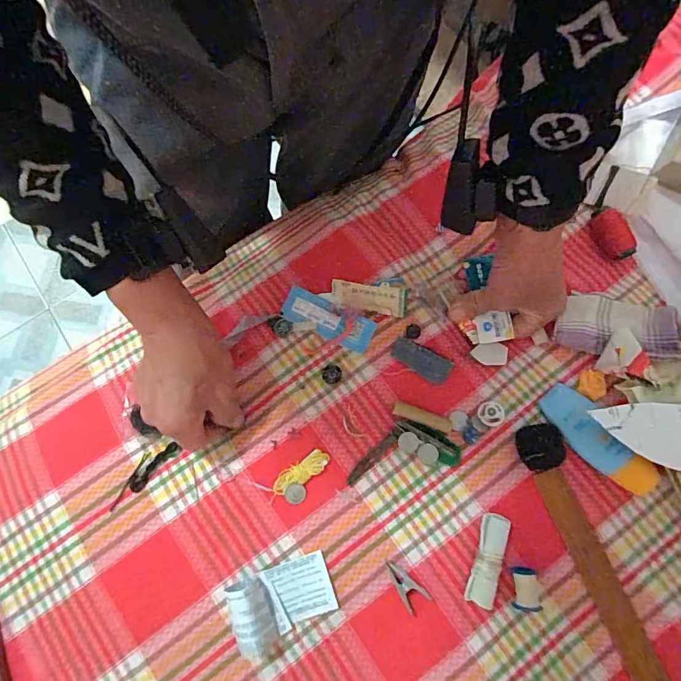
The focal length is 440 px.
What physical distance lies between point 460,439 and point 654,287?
0.25 metres

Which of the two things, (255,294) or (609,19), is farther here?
(255,294)

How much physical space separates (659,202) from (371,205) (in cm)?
30.2

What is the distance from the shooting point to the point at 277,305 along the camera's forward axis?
1.444 ft

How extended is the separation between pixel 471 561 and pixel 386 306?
238 mm

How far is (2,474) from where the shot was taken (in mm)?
404

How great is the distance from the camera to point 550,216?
0.32 metres

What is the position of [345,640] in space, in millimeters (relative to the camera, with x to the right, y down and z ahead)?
(4, 249, 362)

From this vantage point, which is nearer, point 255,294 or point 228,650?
point 228,650

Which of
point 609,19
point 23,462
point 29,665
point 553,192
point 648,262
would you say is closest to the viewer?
point 609,19

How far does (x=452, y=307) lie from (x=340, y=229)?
141 millimetres

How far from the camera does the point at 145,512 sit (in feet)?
1.26

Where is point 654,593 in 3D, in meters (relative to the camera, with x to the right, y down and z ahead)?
(0.265, 0.213, 0.368)

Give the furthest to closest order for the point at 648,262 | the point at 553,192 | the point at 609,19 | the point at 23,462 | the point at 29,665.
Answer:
the point at 648,262
the point at 23,462
the point at 29,665
the point at 553,192
the point at 609,19

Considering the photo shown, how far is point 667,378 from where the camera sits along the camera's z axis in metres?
0.40

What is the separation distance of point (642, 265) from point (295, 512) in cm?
42.1

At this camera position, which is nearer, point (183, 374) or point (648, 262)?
point (183, 374)

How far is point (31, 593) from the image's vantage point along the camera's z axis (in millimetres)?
370

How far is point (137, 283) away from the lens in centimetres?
31.0

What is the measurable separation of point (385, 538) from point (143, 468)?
0.743 ft

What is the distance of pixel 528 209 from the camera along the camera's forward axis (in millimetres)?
322

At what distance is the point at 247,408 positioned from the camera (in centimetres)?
41.8

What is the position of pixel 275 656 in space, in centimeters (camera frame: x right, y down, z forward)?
(-5.4, 25.8, 35.7)
